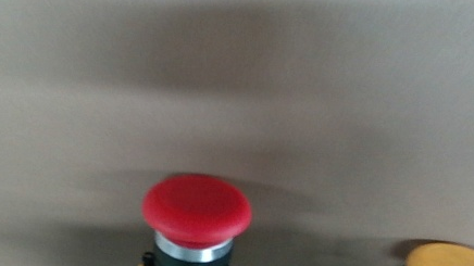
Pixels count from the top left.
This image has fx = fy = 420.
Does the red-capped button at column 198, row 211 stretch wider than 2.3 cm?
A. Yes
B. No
A
